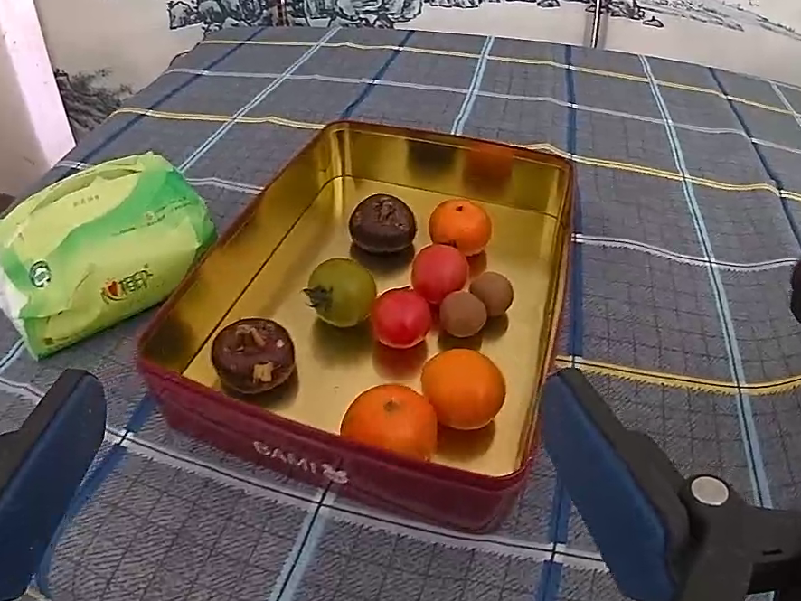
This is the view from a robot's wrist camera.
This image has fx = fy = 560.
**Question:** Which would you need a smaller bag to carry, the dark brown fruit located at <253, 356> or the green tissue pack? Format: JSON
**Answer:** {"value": "the dark brown fruit"}

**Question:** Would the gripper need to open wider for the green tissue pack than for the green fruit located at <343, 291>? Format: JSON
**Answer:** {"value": "yes"}

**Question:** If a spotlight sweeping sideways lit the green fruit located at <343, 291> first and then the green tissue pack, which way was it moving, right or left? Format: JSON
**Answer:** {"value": "left"}

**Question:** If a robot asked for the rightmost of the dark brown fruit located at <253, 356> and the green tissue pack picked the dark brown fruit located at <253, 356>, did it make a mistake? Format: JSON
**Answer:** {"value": "no"}

